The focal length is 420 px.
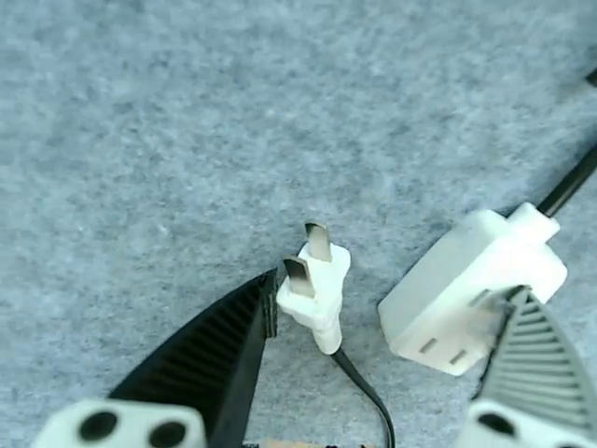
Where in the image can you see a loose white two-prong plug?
[316, 285]

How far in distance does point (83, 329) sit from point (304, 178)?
0.09m

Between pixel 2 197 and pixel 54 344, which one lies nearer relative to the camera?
pixel 2 197

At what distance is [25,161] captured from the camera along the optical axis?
0.08 metres

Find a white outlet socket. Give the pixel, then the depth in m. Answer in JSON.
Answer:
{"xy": [471, 290], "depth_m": 0.108}

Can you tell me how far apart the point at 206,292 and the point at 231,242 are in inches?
0.86

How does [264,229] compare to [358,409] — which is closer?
[264,229]

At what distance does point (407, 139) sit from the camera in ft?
0.26

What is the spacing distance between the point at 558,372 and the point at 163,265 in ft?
0.29

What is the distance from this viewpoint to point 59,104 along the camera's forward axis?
7.3 cm

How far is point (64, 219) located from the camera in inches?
3.68

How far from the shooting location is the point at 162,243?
9.8cm

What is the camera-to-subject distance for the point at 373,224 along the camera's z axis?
93 millimetres

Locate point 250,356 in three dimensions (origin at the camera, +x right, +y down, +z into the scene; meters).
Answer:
(-0.012, 0.033, 0.104)

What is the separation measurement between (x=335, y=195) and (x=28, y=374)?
0.13 m

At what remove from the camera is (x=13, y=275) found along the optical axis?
0.11 meters

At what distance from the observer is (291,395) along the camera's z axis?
0.517 ft

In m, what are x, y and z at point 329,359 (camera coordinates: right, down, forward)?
(0.010, 0.044, 0.138)

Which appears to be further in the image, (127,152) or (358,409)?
(358,409)
